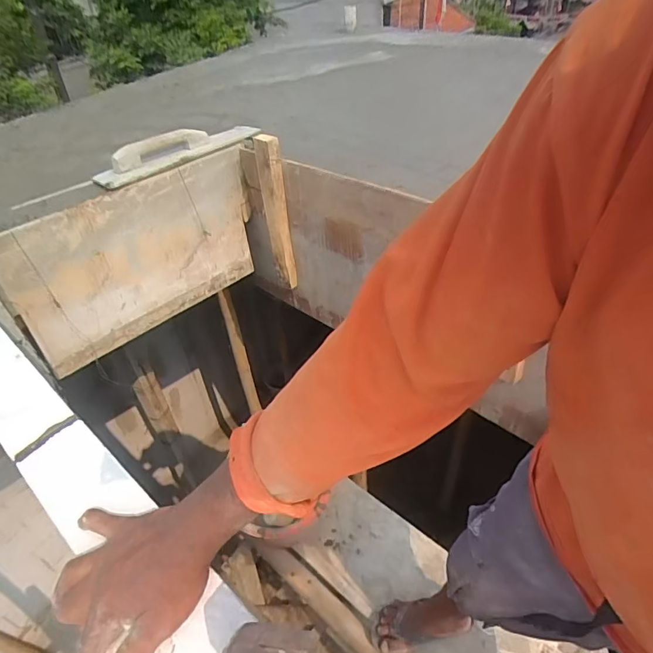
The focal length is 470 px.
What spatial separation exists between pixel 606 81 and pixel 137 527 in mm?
436

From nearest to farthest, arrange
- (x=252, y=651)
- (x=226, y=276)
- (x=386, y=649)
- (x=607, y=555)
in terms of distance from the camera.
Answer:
(x=252, y=651), (x=607, y=555), (x=386, y=649), (x=226, y=276)

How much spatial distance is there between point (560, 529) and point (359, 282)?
33.51 inches

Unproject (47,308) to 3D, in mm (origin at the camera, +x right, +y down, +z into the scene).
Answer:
(-659, -44, 1103)

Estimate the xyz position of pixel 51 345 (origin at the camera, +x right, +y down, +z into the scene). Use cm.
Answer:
(-67.2, 4.7, 114.2)

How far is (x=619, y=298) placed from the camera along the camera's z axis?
0.618 feet

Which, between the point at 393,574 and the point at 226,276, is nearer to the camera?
the point at 393,574

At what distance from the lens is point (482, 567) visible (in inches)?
25.98

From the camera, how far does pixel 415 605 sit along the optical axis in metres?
1.019

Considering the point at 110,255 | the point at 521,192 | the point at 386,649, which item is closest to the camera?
the point at 521,192

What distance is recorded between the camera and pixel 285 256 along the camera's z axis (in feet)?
4.494

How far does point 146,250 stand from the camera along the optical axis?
1.208 meters

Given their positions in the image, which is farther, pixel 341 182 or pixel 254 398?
pixel 254 398

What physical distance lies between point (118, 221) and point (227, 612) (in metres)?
0.992

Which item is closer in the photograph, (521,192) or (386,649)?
(521,192)

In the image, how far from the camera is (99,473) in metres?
0.472

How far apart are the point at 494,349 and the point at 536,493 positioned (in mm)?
322

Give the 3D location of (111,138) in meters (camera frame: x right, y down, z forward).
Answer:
(-0.708, -0.619, 1.536)

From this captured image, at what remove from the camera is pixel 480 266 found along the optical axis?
9.20 inches

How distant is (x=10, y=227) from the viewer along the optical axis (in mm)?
1011

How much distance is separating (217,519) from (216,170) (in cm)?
109.5

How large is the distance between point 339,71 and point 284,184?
1.347 m

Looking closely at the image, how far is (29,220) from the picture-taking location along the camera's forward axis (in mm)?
1022
